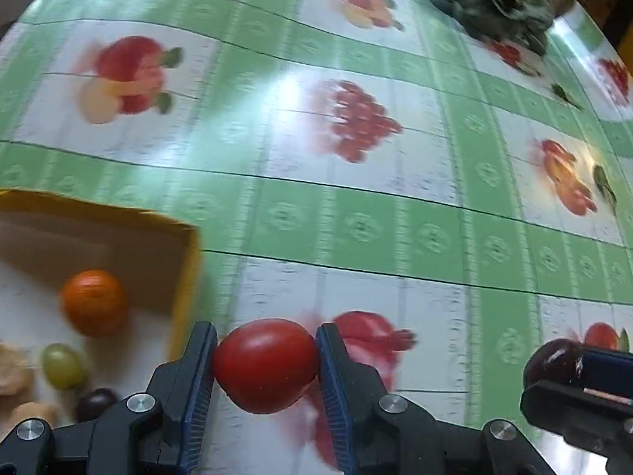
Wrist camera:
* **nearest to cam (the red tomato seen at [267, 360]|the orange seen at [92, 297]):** The red tomato
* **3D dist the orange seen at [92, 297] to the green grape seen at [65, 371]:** 4 centimetres
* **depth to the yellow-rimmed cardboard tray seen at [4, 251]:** 21 centimetres
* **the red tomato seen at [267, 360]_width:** 3 centimetres
